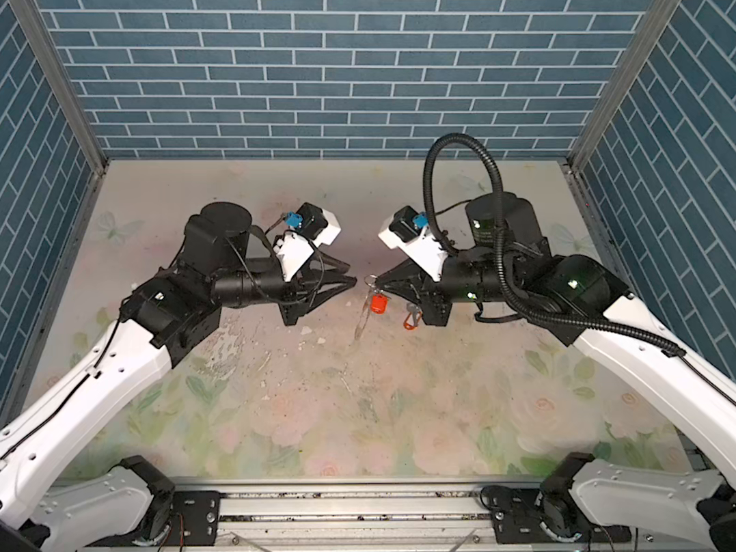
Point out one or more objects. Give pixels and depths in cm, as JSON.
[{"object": "aluminium base rail", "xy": [357, 515], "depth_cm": 76.6}]
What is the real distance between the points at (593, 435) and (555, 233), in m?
0.432
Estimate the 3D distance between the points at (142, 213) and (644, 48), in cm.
111.4
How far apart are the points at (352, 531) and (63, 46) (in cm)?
102.7
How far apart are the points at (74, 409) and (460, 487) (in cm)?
62.4
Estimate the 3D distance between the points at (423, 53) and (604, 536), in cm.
87.3
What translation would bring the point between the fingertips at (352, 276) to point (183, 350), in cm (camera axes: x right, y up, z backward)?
-18.7, -5.9, 13.6
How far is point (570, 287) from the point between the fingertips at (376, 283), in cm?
26.1
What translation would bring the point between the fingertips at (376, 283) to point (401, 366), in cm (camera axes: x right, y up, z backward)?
6.9, -18.4, -21.6
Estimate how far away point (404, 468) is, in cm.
80.2
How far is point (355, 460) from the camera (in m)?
0.811
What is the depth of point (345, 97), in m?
1.134
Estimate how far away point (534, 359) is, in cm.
92.1
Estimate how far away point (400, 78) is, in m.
1.090
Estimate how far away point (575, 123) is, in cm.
118.9
